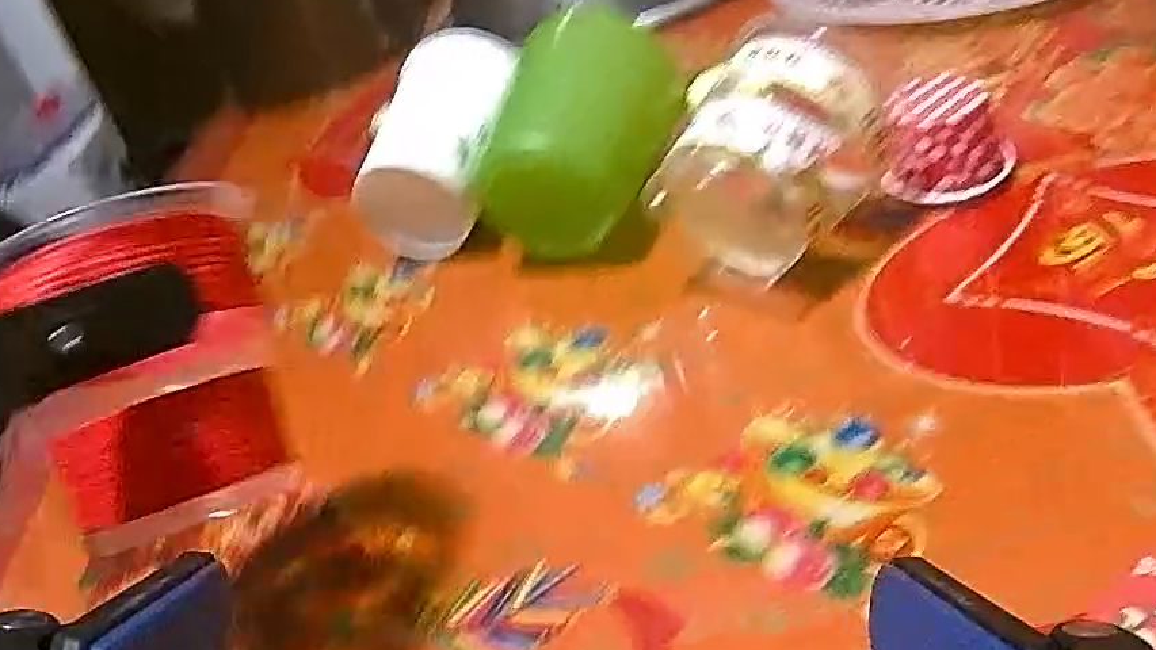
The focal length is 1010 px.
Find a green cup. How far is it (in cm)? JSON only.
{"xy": [592, 107], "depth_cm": 36.1}
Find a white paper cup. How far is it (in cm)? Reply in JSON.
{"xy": [412, 199], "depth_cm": 40.1}
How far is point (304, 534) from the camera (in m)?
0.313
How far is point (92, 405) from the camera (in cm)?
18.1
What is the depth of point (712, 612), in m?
0.238
